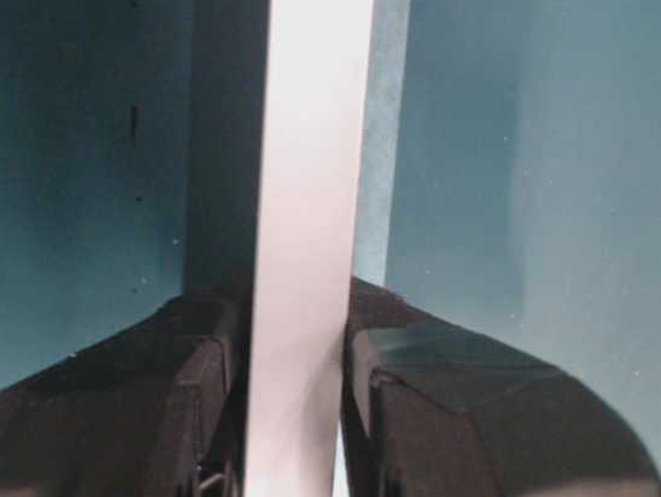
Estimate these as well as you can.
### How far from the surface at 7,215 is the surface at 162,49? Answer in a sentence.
The surface at 162,49 and the surface at 7,215 sit about 4.2 centimeters from each other.

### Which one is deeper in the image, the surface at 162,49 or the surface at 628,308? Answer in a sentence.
Between the surface at 628,308 and the surface at 162,49, the greater distance from the camera belongs to the surface at 628,308.

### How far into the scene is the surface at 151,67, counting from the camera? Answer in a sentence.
The surface at 151,67 sits 13.7 centimeters from the camera.

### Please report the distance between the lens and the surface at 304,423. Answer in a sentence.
The estimated depth of the surface at 304,423 from the camera is 11.8 centimeters.

